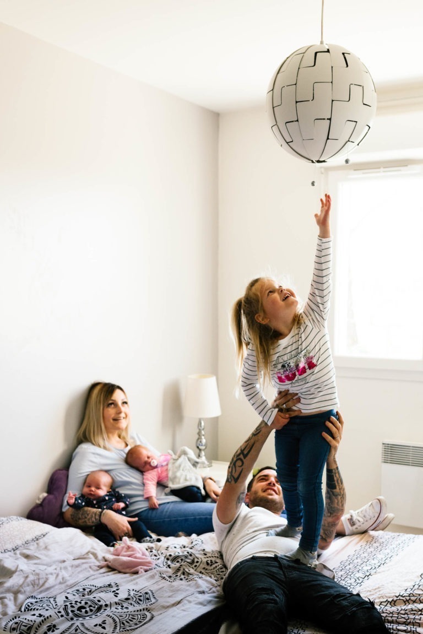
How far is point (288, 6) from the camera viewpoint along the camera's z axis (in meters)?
2.68

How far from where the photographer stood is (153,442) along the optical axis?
13.0 ft

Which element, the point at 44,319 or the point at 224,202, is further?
the point at 224,202

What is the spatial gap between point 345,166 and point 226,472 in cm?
209

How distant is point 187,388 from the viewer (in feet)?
13.4

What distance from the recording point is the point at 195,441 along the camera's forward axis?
14.2 feet

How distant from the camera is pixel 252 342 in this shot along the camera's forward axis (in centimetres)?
238

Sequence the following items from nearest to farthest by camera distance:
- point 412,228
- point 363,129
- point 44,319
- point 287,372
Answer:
point 363,129, point 287,372, point 44,319, point 412,228

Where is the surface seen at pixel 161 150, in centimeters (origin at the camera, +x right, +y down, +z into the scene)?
(-31, -103, 396)

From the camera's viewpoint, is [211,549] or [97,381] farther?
[97,381]

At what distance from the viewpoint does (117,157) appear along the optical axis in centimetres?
360

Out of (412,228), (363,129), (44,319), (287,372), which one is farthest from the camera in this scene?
(412,228)

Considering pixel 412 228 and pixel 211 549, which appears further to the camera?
pixel 412 228

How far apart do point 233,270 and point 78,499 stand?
2.09 metres

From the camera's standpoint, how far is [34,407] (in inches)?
121

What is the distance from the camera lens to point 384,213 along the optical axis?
13.6 ft

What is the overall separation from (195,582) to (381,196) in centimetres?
281

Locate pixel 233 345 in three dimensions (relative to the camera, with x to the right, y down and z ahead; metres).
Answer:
(0.16, 0.20, 4.46)

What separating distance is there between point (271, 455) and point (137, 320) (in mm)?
1375

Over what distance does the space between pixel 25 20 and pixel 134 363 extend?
1.88m

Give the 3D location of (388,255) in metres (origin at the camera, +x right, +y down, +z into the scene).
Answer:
(1.15, -0.40, 4.14)

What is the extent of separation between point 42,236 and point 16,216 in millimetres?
177

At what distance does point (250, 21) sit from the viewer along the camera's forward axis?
112 inches
